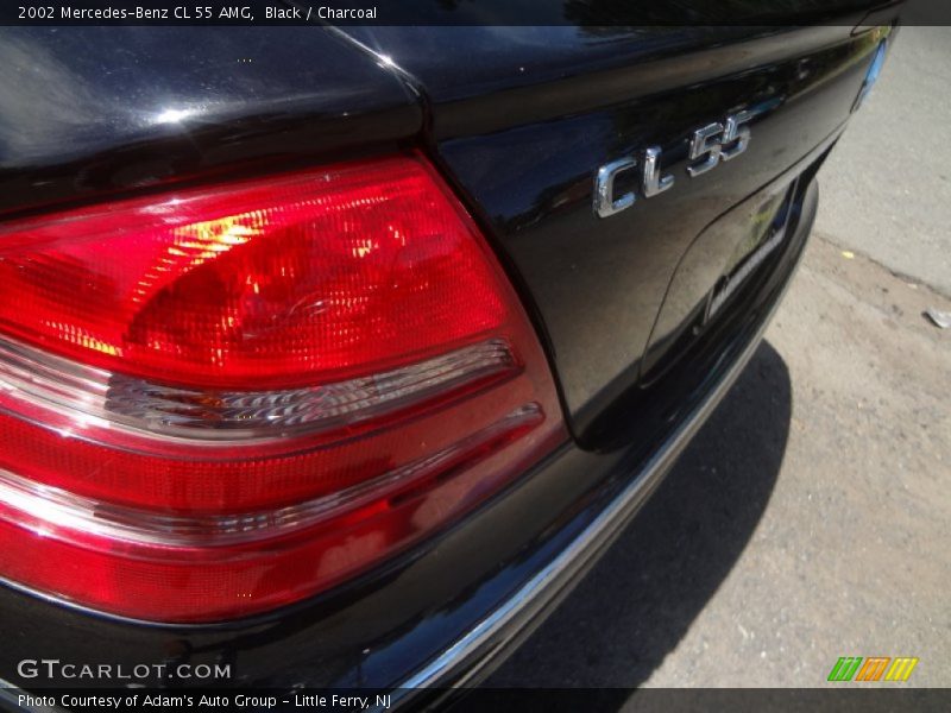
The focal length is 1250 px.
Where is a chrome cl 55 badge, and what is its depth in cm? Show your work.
Position in the image: (650, 170)
Edge pixels: (594, 199), (755, 114)
Apparent size = √((755 - 594)² + (199 - 114)²) = 182 px
Actual size ≈ 15.0 cm
Depth = focal length × actual size / apparent size = 1250 × 15.0 / 182 = 103.0 cm
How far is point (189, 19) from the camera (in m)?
0.868
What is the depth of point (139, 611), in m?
0.907
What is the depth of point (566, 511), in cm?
109.7
